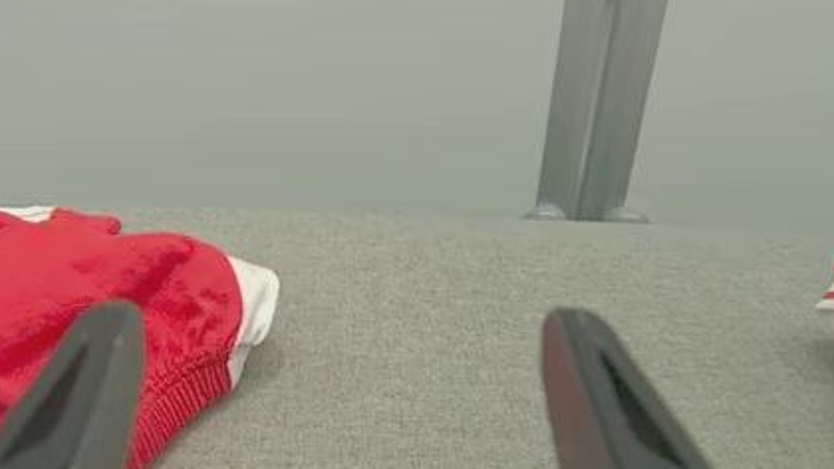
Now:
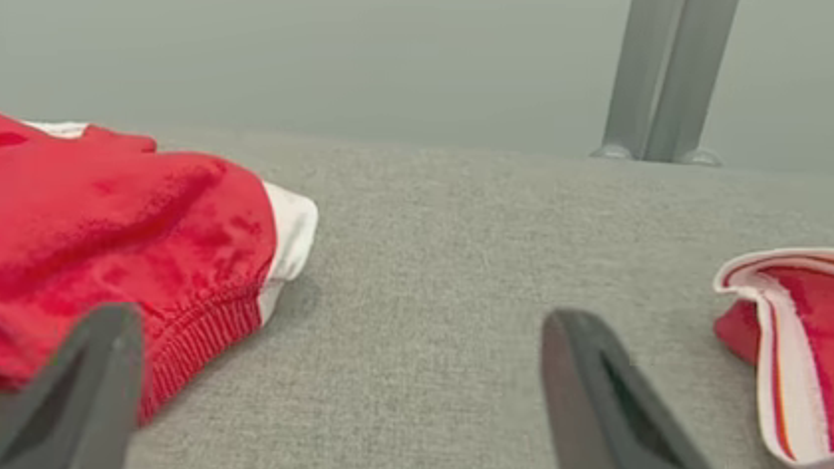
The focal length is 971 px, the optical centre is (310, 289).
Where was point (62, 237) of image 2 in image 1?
[47, 315]
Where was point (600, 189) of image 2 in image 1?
[533, 249]
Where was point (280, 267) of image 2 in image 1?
[247, 333]
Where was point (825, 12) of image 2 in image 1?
[730, 76]
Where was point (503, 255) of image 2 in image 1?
[447, 313]
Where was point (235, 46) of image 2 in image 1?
[184, 125]
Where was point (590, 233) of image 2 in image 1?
[525, 290]
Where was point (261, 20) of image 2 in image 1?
[208, 100]
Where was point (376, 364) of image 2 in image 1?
[337, 418]
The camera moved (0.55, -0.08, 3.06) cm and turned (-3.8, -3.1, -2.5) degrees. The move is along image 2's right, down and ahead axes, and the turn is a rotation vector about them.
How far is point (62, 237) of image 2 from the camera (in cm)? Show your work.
Same point in image 1: (47, 315)
Lens distortion: small
With the camera's turn undone = (47, 315) rotated by (3.8, 3.1, 2.5) degrees = (103, 240)
Parallax in x = 103 - 62 = 41 px
Pixels from centre = 103 - 310 = -207 px
Depth = (focal length * move right - pixels from centre * move ahead) / parallax = (971 * 0.55 - (-207) * 3.06) / 41 = (534.05 - (-633.42)) / 41 = 1167.47 / 41 = 28.5 cm
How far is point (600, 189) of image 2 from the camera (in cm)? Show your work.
Same point in image 1: (533, 249)
Lens distortion: small
With the camera's turn undone = (533, 249) rotated by (3.8, 3.1, 2.5) degrees = (593, 194)
Parallax in x = 593 - 600 = -7 px, too small to triangulate
Depth ~ 41.7 cm
